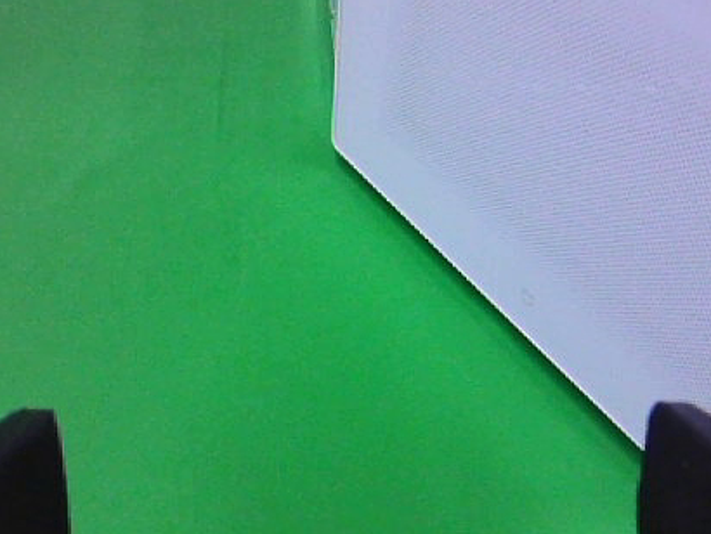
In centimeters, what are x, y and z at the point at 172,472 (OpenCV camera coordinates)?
(-8.2, 9.2, 38.8)

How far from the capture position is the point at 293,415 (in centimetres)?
40.9

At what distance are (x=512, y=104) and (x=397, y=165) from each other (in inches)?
4.38

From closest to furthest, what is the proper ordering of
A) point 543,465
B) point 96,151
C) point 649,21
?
1. point 649,21
2. point 543,465
3. point 96,151

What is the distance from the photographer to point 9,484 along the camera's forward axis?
10.2cm

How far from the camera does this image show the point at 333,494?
383mm

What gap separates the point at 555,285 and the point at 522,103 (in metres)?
0.088

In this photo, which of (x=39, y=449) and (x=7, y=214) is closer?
(x=39, y=449)

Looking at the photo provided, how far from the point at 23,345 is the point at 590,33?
30.4cm

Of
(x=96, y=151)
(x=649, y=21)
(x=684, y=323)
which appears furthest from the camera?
(x=96, y=151)

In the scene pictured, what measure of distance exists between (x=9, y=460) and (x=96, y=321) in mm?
352

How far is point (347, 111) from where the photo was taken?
49.0 centimetres

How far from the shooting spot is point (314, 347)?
0.434 meters

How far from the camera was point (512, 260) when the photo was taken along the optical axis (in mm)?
417

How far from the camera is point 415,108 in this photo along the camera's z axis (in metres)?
0.433

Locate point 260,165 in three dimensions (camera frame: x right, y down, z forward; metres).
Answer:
(-0.058, -0.062, 0.522)

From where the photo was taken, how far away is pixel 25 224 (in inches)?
19.10

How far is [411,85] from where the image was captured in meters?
0.429

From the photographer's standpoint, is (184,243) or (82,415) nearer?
(82,415)

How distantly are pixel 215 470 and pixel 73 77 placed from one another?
1.025 ft

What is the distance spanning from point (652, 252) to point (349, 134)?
215 mm

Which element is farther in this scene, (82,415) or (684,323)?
(82,415)

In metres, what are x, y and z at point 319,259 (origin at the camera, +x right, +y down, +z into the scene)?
(-0.020, -0.004, 0.473)
